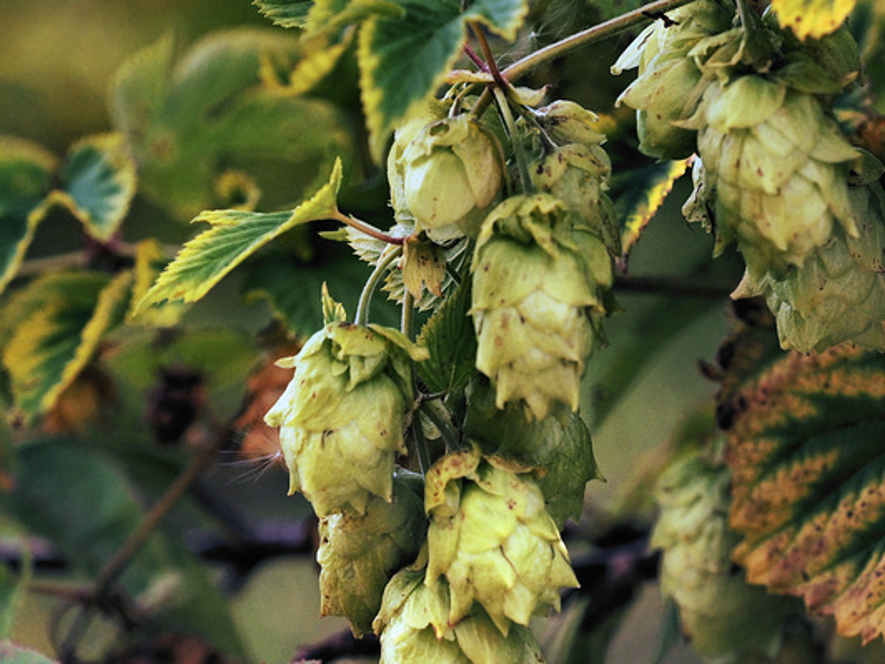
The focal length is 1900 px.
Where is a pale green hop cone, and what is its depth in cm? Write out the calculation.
Position in the image: (538, 302)
Edge pixels: (538, 195), (538, 415)
Apparent span = 415 − 195 = 220 px
Real span ≈ 3.1 cm
Distance from the camera = focal length × real span ÷ apparent span = 1900 × 3.1 ÷ 220 = 26.8 cm
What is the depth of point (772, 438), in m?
0.364
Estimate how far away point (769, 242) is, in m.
0.279
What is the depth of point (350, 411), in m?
0.274
